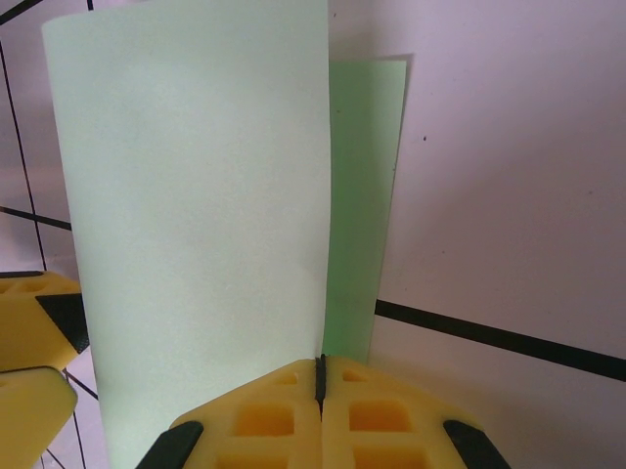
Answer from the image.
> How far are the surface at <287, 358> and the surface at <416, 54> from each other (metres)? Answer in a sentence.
Measured point to point, the surface at <287, 358> and the surface at <416, 54> are 0.075 metres apart.
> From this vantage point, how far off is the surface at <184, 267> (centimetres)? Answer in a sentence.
Seen from the camera, the surface at <184, 267> lies at a depth of 9.9 centimetres.
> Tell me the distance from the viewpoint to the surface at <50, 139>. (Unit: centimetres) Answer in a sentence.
Along the camera's viewing axis, the surface at <50, 139> is 18.2 centimetres out.
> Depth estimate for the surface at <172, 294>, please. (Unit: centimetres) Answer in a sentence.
Measured from the camera, the surface at <172, 294> is 10.4 centimetres away.
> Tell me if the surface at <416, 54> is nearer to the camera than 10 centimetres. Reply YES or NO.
YES
